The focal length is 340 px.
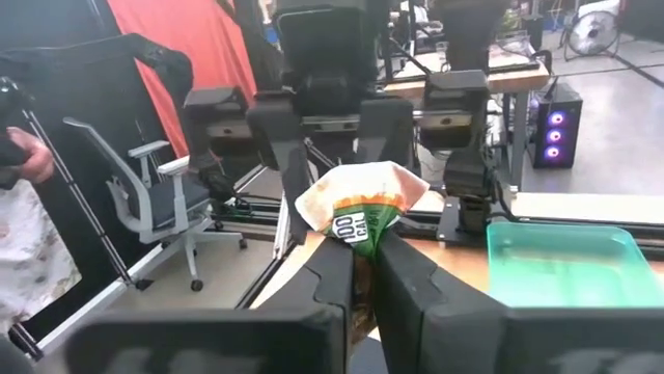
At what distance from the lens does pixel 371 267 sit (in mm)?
87

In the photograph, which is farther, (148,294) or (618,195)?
(148,294)

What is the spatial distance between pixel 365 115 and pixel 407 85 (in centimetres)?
174.9

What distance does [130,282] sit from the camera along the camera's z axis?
2.16m

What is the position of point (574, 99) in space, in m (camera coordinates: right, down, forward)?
(1.668, -0.592, 2.259)

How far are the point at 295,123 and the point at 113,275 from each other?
8.032 feet

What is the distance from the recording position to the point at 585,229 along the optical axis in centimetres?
52.2

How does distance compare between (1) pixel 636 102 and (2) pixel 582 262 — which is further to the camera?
(1) pixel 636 102

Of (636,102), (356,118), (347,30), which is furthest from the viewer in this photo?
(636,102)

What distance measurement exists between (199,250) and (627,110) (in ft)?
13.05

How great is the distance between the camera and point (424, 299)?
0.198 ft

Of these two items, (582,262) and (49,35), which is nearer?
(582,262)

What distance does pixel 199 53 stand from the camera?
2696 millimetres

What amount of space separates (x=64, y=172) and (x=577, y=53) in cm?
619.1

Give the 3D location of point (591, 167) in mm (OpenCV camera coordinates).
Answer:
(1881, -133, 2376)

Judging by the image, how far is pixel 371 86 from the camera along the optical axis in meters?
0.21

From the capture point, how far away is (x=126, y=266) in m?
2.19

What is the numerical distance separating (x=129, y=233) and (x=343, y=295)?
2.53 meters

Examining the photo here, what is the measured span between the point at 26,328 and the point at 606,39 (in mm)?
6776

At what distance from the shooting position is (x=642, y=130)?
2.73m

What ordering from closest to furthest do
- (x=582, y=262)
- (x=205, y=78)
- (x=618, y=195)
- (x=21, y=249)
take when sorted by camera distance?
(x=582, y=262) < (x=618, y=195) < (x=21, y=249) < (x=205, y=78)

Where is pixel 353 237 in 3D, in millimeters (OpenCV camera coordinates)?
(6, 13, 87)

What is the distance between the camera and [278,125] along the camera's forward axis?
20.1 centimetres
